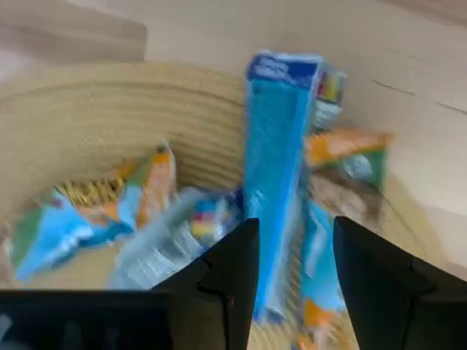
Query: How big is the gap between the gripper tips and the long bright-blue wrapped bar located at x=275, y=166? In inches, please. Round it. Write numbers in words.
Result: One inch.
